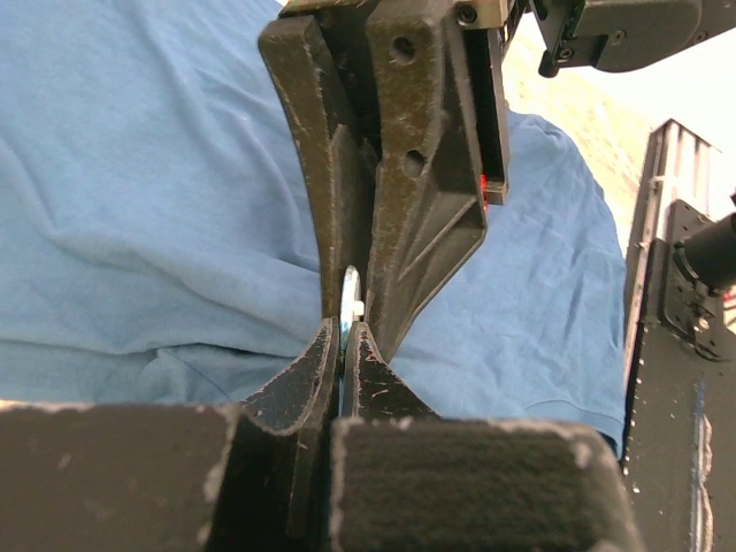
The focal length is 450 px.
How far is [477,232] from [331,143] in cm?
7.4

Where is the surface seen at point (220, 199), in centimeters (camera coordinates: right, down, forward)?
(-10.2, -5.6, 31.4)

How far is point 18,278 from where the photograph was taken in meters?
0.245

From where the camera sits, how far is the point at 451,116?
0.147 m

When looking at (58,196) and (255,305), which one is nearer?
(255,305)

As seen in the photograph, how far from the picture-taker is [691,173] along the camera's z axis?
589 mm

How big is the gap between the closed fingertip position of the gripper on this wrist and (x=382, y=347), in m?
0.020

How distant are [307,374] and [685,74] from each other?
2.405 ft

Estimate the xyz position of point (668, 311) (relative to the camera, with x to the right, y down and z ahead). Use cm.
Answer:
(28.5, 3.0, 42.0)

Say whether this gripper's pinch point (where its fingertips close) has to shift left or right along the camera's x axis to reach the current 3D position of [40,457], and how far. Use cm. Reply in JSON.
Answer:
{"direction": "left", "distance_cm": 1.7}

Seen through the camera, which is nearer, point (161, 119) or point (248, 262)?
point (248, 262)

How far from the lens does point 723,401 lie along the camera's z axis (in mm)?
394

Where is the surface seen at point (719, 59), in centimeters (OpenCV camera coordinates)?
(45.5, -28.3, 57.5)

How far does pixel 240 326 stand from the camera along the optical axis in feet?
0.777

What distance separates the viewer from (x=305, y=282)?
27.7 centimetres

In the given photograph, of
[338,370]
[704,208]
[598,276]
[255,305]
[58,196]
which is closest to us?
[338,370]

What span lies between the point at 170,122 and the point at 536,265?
0.316 meters

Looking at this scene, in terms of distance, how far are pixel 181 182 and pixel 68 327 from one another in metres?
0.127

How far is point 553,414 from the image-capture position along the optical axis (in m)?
0.317

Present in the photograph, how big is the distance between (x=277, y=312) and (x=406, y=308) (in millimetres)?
96

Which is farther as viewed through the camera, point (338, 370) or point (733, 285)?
point (733, 285)

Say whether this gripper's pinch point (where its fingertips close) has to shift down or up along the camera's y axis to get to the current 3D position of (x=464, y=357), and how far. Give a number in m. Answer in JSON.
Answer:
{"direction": "down", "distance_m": 0.038}

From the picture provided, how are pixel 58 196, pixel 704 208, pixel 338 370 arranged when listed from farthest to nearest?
pixel 704 208, pixel 58 196, pixel 338 370

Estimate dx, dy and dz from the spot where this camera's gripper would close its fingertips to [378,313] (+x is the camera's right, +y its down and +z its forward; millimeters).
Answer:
(10, -5, 11)

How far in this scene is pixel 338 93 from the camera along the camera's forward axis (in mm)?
155

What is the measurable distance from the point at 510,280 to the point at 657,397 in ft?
0.520

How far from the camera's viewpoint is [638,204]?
1.682 ft
